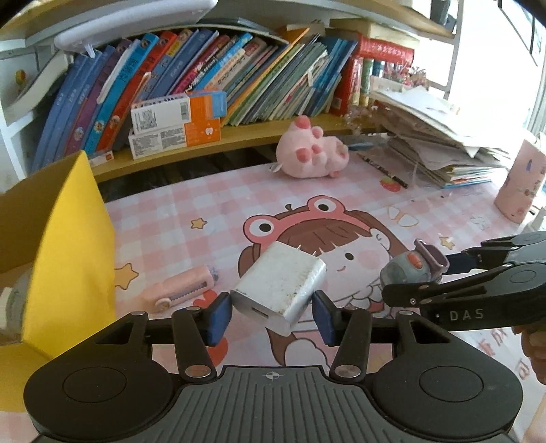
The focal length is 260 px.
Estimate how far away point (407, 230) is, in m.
0.305
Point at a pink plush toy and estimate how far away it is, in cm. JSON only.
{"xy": [306, 154], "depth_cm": 32.5}
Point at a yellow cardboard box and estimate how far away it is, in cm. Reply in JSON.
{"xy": [55, 226], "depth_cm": 12.4}
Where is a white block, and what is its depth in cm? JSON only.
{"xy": [273, 292], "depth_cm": 13.9}
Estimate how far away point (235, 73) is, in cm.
36.9
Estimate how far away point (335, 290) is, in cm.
23.7
